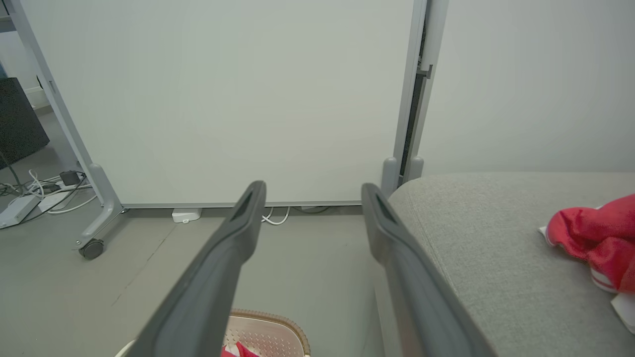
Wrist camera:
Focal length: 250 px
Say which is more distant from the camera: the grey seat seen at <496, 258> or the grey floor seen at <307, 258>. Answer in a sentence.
The grey floor is the farther one.
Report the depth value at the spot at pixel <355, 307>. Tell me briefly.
Depth: 0.592 m.
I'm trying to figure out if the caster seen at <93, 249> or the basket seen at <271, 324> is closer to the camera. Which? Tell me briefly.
Closer: the basket
